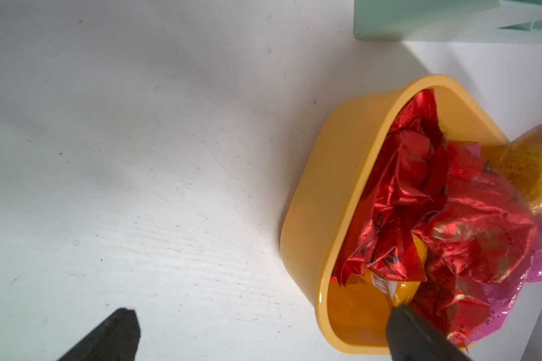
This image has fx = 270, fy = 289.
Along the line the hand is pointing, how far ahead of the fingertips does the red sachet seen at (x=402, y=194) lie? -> 50 millimetres
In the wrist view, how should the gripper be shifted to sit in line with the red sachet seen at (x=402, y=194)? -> 68 millimetres to the right, 18 millimetres up
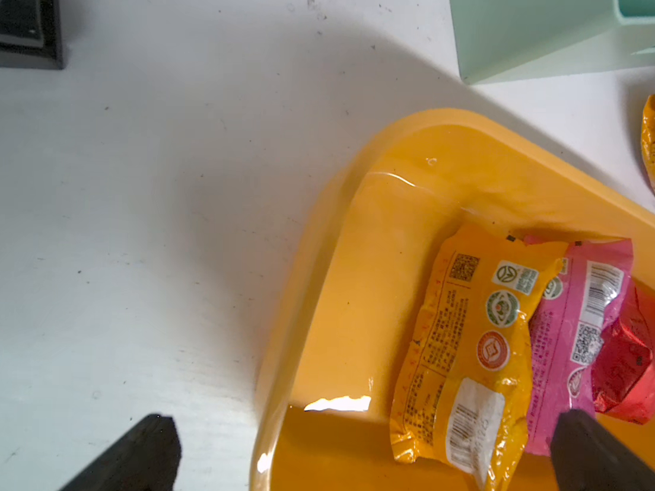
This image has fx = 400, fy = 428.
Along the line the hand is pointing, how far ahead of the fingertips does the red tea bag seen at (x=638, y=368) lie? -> 85 millimetres
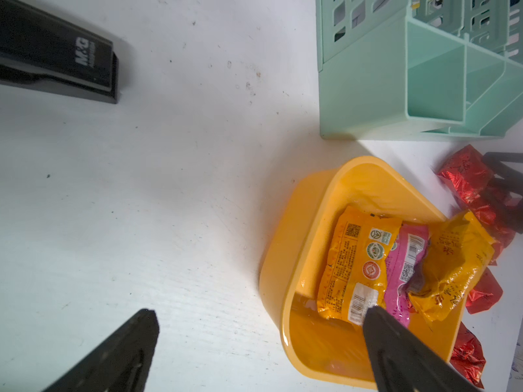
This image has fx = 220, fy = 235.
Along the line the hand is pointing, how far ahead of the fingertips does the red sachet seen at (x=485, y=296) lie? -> 174 millimetres
